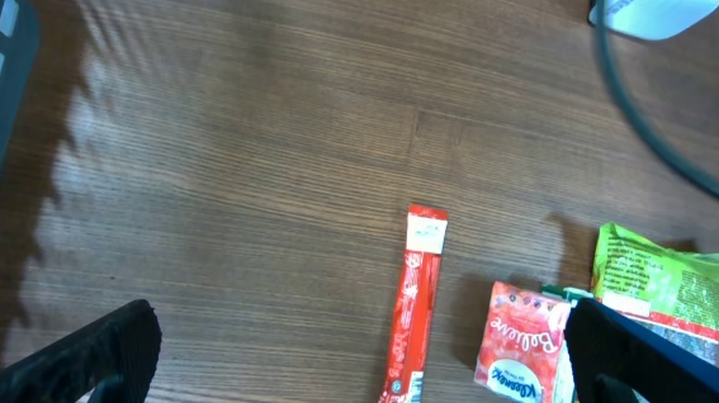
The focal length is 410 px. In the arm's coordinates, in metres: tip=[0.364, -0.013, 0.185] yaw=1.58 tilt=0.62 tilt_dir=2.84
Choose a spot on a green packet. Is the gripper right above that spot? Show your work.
Green packet: pixel (658, 283)
Where the gripper would land: (302, 259)
Offset right in the image ≈ 0.273 m
Offset up in the image ≈ -0.020 m
Image right, in the arm's axes = (cos(yaw), sin(yaw)) = (cos(1.58), sin(1.58)) = (-0.009, 1.000)
Image up, in the arm's axes = (-sin(yaw), cos(yaw)) = (-1.000, -0.009)
Move = offset right × image right + offset up × image up = 0.273 × (-0.009, 1.000) + (-0.020) × (-1.000, -0.009) = (0.018, 0.273) m
Target = tip + move = (0.364, -0.013) + (0.018, 0.273) = (0.382, 0.260) m
Distance to move = √(0.018² + 0.273²) = 0.274 m
Lined up (within 0.02 m)? 0.274 ≥ 0.02, so no
